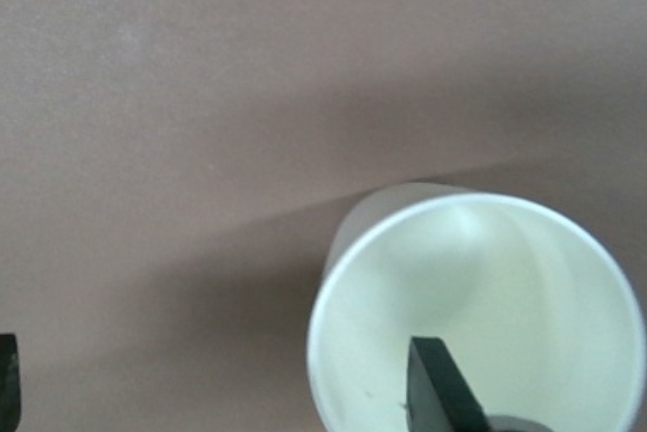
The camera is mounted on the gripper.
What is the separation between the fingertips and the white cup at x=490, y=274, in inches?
4.4 in.

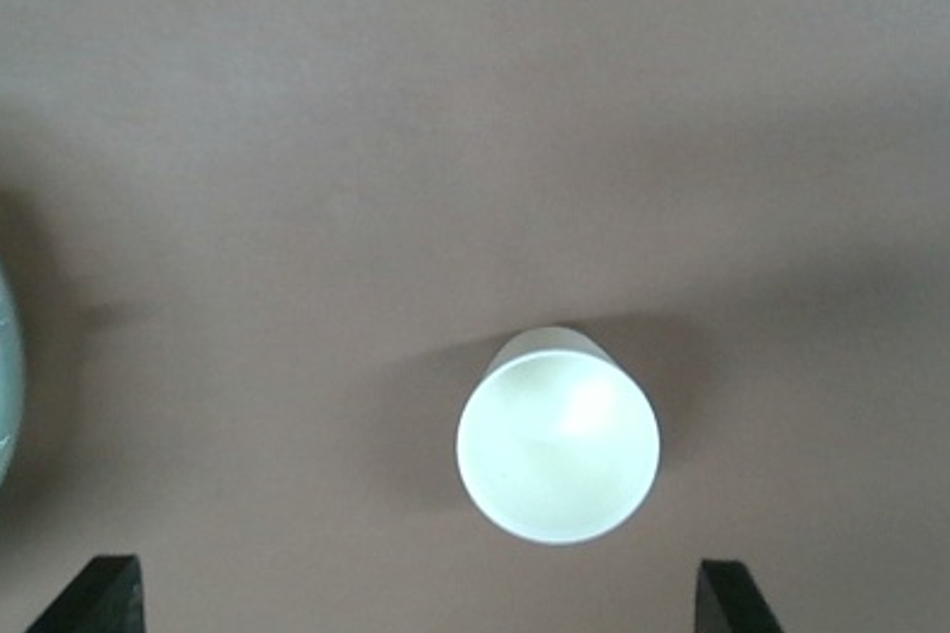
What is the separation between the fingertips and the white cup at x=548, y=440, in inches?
7.8 in.

